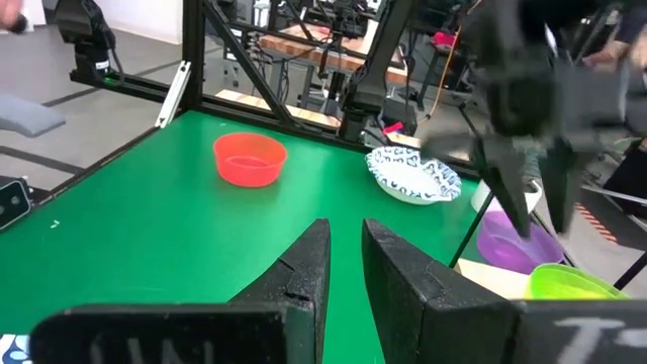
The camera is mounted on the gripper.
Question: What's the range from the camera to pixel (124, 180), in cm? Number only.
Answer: 45.1

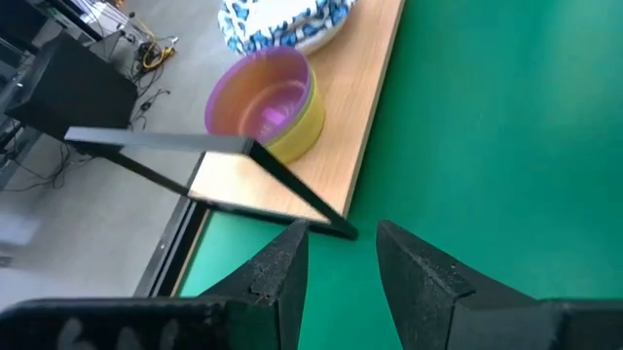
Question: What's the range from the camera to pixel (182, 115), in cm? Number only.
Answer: 200.5

